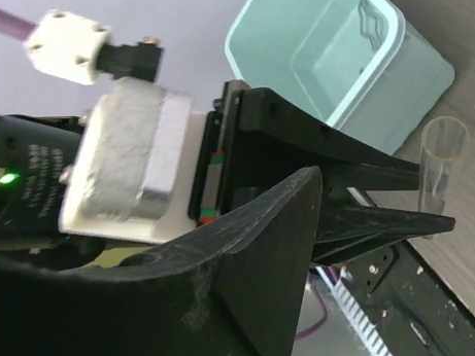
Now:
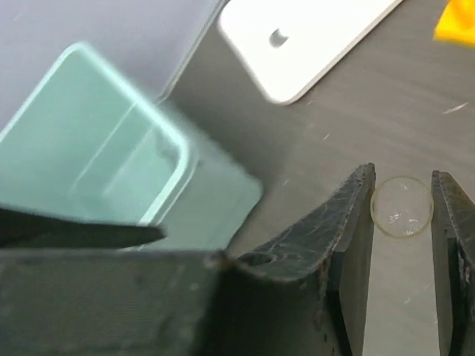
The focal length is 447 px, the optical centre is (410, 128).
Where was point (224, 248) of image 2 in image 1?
[413, 128]
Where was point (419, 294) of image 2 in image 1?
out of view
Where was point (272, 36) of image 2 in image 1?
out of view
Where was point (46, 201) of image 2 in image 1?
[274, 67]
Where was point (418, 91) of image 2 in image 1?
out of view
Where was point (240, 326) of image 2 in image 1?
on the gripper
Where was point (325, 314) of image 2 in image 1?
on the gripper
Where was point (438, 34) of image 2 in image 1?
out of view
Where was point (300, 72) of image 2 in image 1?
out of view
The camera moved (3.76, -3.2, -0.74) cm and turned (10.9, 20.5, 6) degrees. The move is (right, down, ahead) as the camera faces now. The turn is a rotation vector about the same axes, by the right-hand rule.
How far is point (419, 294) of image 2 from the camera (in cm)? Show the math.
In image 1: out of view, so can't triangulate
Estimated depth ~ 43.2 cm
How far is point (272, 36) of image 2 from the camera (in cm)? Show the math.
In image 1: out of view, so can't triangulate
Estimated depth ~ 61.1 cm
